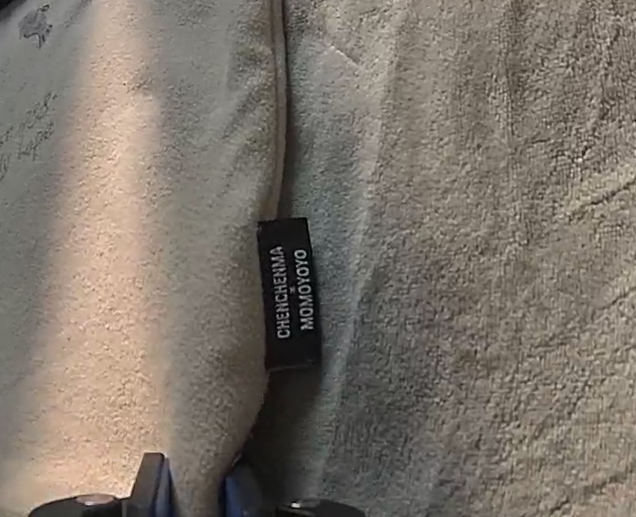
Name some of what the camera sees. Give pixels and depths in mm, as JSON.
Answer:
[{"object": "black label", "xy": [290, 294], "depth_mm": 152}]

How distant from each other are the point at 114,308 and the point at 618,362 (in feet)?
0.459

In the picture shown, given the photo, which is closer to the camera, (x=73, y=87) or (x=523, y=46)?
(x=523, y=46)

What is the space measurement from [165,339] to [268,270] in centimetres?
3.5

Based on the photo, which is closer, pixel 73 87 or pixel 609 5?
pixel 609 5

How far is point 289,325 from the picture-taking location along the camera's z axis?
150mm

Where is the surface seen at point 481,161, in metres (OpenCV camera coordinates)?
(0.035, -0.020, 0.139)

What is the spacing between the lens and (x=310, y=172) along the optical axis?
16.8cm

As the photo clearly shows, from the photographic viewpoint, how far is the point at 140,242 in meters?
0.192

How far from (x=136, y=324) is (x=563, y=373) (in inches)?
4.60

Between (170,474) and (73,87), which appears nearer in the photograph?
(170,474)

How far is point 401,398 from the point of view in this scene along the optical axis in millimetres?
135

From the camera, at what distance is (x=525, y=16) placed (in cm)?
14.0

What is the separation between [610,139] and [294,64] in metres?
0.093

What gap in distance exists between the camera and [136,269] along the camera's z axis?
190mm

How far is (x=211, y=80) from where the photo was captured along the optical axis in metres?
0.196

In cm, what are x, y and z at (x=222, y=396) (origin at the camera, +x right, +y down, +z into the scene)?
(-2.0, 3.0, 14.2)

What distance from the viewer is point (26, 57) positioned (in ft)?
0.970
